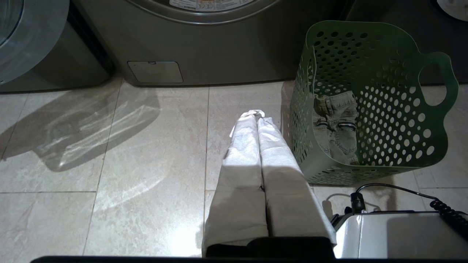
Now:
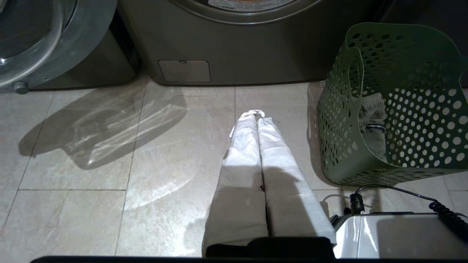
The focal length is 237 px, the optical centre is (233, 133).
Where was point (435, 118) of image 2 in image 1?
[398, 116]
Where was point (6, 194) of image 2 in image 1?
out of view
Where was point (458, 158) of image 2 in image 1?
[417, 156]
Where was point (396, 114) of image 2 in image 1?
[366, 112]
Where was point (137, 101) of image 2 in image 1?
[110, 102]
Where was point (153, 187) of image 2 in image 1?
[123, 188]
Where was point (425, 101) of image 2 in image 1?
[391, 99]
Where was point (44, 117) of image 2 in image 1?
[16, 119]
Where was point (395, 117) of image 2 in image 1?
[365, 115]
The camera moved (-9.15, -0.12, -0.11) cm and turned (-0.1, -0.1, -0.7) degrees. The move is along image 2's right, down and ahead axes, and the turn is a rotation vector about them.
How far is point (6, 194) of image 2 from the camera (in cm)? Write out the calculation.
Same point in image 1: out of view, so can't triangulate
Depth ≈ 70.5 cm
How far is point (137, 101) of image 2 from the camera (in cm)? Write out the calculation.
Same point in image 1: (110, 102)
Lens distortion: small
Corrected for the turn = (110, 102) rotated by (0.1, 0.1, 0.7) degrees = (111, 100)
Parallax in x = 111 - 137 = -26 px
Pixels from centre = 111 - 233 = -122 px
Depth = (focal length · move right - pixels from centre · move ahead) / parallax = (237 · (-9.15) - (-122) · (-0.11)) / (-26) = (-2168.55 - 13.42) / (-26) = -2181.97 / (-26) = 83.9 cm
